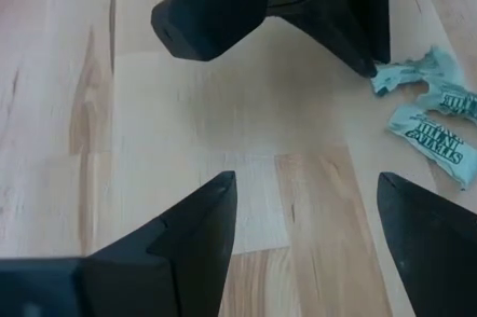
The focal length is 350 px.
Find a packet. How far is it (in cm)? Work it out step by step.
Location: (462, 161)
Endpoints: (397, 110), (476, 174)
Apparent size = sqrt((476 - 397)**2 + (174 - 110)**2) = 102 px
True size ~ 5.5 cm
Distance = focal length * true size / apparent size = 350 * 5.5 / 102 = 18.9 cm
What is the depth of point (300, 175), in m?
0.19
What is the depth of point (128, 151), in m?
0.19
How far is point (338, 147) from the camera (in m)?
0.20
